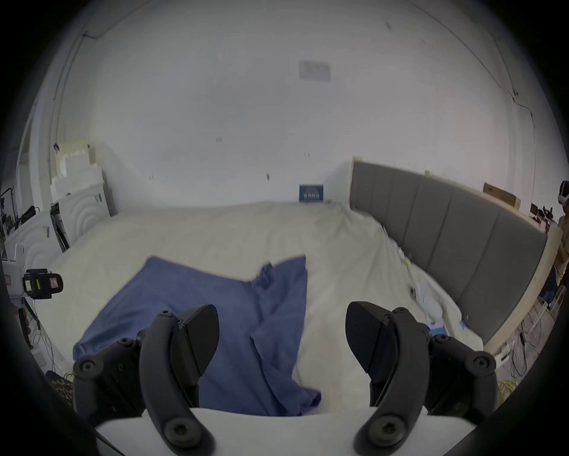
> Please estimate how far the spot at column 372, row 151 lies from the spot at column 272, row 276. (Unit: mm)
1200 mm
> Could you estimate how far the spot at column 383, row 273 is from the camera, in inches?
17.9 in
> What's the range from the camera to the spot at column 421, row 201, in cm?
45.2 cm
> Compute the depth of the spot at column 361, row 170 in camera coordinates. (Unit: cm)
92.5 cm
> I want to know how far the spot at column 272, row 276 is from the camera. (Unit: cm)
43.8 cm
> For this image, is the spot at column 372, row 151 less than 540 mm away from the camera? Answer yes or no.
No
